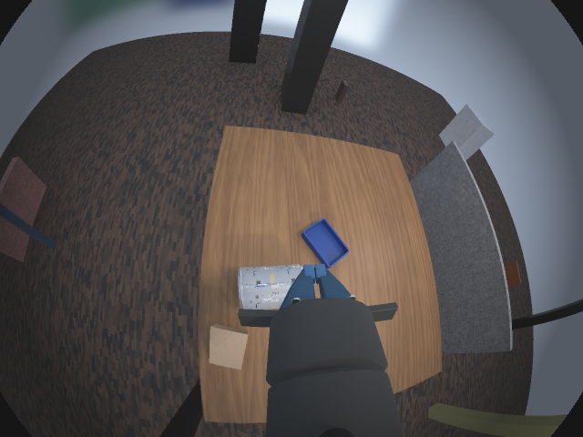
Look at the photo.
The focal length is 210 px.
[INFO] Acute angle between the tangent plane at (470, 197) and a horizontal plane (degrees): 90°
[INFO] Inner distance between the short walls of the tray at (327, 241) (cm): 8.5 centimetres
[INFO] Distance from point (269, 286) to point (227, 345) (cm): 12.2 centimetres
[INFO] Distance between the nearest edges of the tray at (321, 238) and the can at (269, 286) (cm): 5.6 centimetres
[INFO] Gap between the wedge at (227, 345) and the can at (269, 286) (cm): 3.5 centimetres
